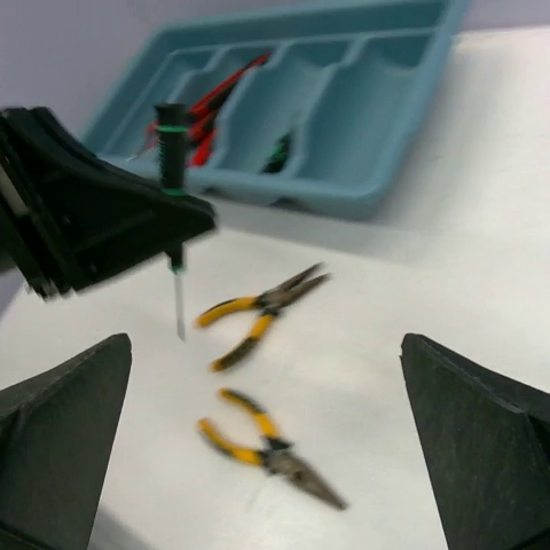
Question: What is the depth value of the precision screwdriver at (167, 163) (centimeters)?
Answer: The precision screwdriver at (167, 163) sits about 25.6 cm away.

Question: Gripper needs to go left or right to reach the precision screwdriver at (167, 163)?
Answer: Left, I think.

